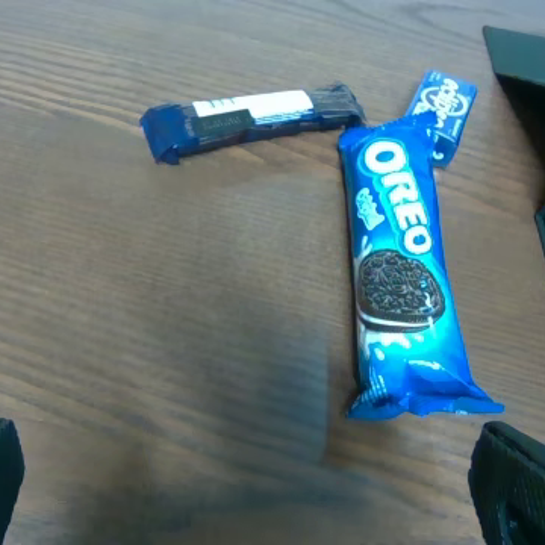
1. How far must you still advance to be level with the blue wrapper at 412,356? In centimetres, please.
8.7 centimeters
2. Relative to my fingertips, how far to the side is the blue wrapper at 412,356? In centimetres, please.
right by 6.7 centimeters
